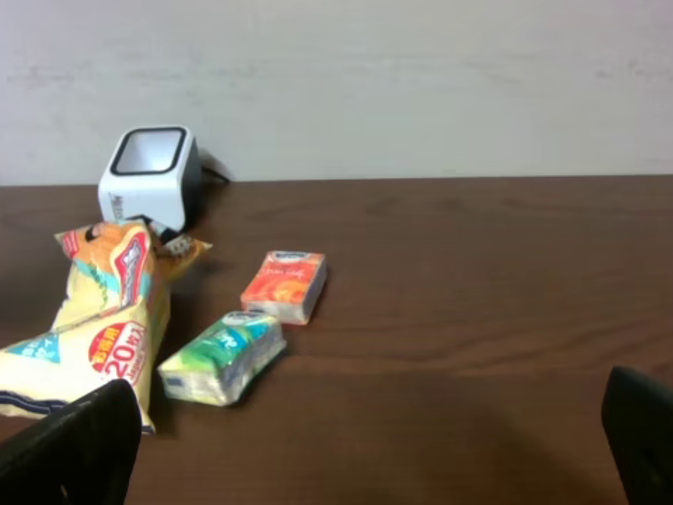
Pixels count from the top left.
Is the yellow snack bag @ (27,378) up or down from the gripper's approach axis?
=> down
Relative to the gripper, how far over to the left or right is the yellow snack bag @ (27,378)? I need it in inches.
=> left 7.6 in
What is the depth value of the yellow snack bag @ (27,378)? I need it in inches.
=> 10.2 in
